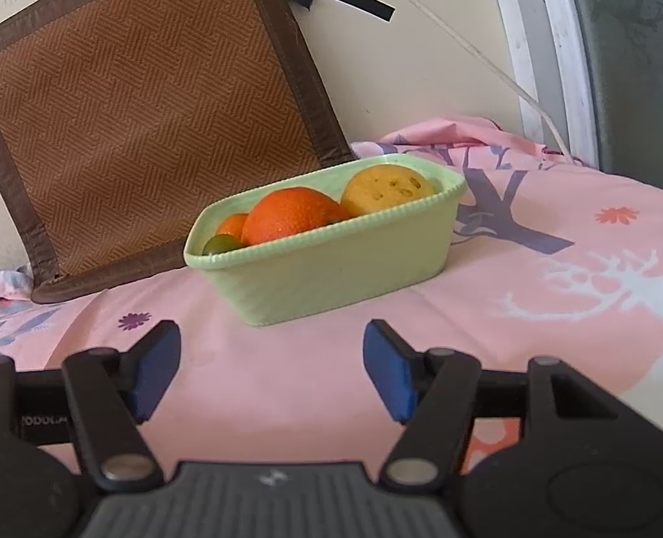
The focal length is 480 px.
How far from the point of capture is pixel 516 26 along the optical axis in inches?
19.39

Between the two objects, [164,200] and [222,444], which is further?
[164,200]

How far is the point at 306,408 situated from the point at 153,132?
1.210 feet

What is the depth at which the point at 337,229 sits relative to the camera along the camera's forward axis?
243 millimetres

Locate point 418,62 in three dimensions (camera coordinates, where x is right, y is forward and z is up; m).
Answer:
(0.106, 0.514, 0.235)

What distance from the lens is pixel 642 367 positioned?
16.2 centimetres

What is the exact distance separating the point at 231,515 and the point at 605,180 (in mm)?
383

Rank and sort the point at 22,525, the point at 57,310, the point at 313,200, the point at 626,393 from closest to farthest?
the point at 22,525, the point at 626,393, the point at 313,200, the point at 57,310

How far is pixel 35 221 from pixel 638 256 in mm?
564

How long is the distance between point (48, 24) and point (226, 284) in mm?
381

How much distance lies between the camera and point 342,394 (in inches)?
8.04

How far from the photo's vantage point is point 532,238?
28.8 cm

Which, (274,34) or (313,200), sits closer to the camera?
(313,200)

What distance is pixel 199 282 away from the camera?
364 mm

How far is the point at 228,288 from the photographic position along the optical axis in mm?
259

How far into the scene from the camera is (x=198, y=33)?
434 millimetres

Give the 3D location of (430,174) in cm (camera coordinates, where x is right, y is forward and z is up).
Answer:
(6.7, 31.1, 6.1)

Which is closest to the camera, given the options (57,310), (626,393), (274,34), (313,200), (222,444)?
(626,393)

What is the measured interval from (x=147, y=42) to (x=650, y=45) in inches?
19.62

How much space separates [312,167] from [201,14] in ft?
0.66

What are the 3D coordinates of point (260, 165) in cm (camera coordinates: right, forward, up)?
(-7.5, 49.5, 11.0)

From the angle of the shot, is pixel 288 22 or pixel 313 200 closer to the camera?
pixel 313 200

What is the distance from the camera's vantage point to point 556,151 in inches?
19.06
